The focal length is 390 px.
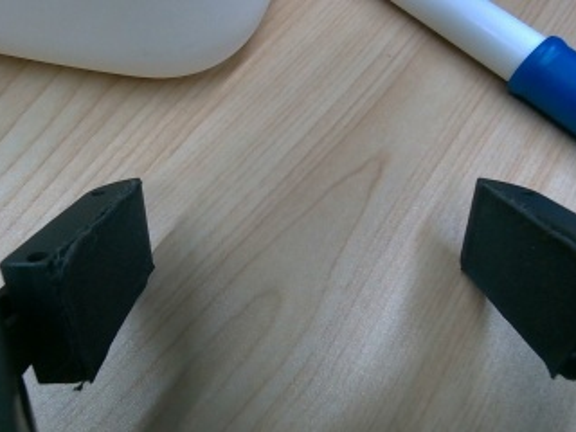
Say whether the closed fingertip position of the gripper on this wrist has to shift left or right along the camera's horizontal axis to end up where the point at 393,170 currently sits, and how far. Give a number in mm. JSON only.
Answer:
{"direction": "right", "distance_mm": 22}

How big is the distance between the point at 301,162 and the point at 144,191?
0.045m

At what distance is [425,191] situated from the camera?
0.110 meters

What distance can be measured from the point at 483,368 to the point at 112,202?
0.089 m

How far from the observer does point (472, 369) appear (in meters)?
0.092

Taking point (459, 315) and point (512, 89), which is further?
point (512, 89)

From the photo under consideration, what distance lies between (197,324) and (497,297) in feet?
0.215

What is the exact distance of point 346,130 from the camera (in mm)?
117

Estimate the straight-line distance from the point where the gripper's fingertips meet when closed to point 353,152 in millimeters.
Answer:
27

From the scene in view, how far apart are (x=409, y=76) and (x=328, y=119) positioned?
0.032 metres

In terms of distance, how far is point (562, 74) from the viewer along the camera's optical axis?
0.108m

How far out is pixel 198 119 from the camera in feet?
0.385

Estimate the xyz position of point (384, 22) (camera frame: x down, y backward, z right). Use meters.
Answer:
(-0.067, -0.135, 0.033)

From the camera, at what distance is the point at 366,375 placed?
91mm

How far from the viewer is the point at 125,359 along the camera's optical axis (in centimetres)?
9.2

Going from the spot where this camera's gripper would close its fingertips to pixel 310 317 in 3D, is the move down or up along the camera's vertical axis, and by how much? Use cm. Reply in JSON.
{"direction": "down", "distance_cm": 1.9}

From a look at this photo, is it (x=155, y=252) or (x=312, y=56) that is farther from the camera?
(x=312, y=56)

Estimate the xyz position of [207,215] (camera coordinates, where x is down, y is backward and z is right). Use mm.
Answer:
(0, -106, -22)

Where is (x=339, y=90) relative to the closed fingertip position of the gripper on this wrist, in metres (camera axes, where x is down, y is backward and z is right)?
(-0.046, -0.010, 0.008)

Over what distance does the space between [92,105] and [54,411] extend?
8.5 centimetres

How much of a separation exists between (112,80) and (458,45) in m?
0.112

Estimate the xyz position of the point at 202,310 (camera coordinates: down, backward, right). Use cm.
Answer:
(2.3, -9.6, -2.1)

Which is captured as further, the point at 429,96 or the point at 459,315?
the point at 429,96

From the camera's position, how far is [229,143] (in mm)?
115

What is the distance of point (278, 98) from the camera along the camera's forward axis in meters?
0.121
